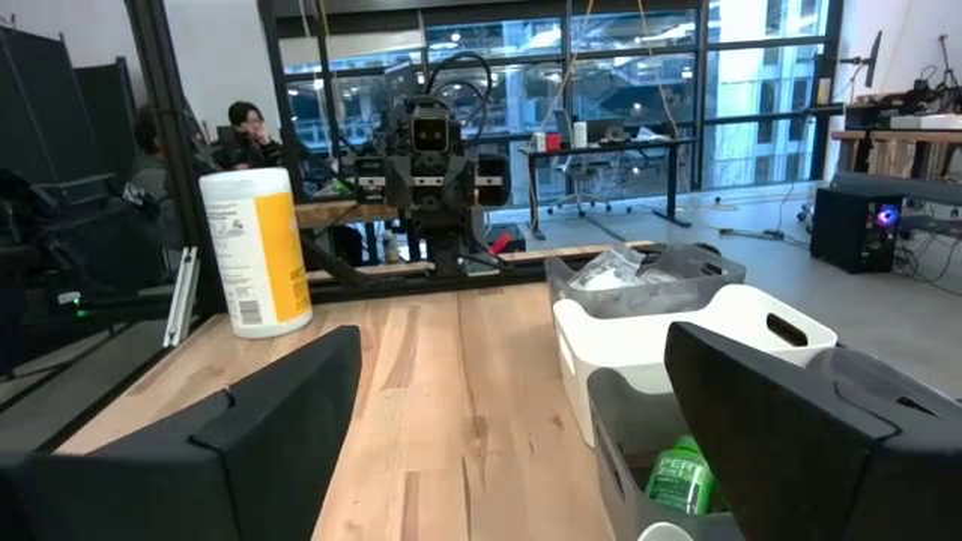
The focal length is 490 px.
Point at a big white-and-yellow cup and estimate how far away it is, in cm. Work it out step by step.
Location: (256, 250)
Endpoints: (242, 170), (275, 335)
Apparent size = √((275 − 242)² + (335 − 170)²) = 168 px
Physical size ≈ 21.5 cm
Depth = focal length × physical size ÷ apparent size = 490 × 21.5 ÷ 168 = 62.7 cm
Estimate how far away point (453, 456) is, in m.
0.390
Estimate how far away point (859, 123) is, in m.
3.277
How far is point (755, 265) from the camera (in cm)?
326.4
